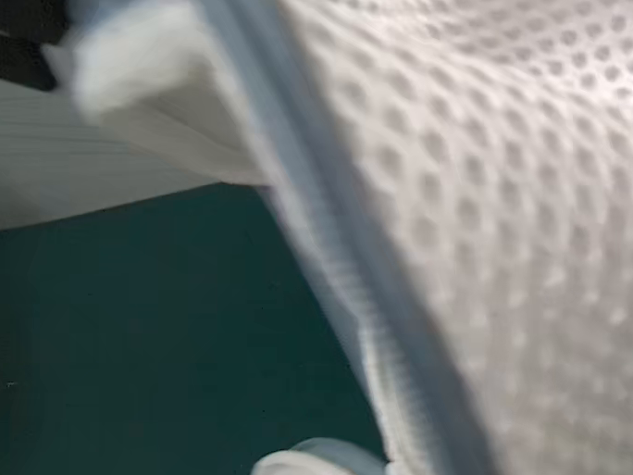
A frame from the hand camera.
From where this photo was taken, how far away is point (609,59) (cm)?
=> about 8.4 centimeters
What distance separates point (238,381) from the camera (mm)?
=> about 564 millimeters
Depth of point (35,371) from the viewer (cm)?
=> about 59.5 centimeters
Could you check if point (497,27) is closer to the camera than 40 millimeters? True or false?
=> false
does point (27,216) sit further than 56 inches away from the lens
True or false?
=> false
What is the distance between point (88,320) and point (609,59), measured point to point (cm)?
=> about 59.8 centimeters
